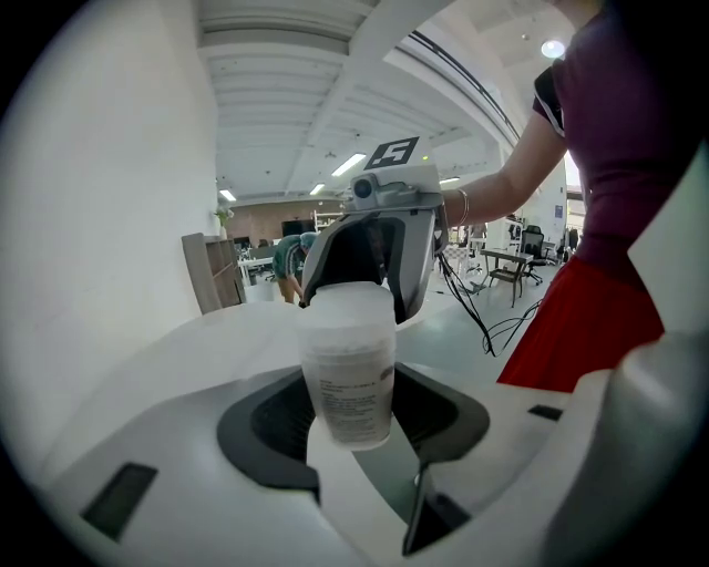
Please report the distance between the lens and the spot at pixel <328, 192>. Roughly 4.70 metres
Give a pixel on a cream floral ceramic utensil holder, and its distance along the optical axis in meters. Not in frame
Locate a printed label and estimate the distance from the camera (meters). <351, 390>, 0.06 metres
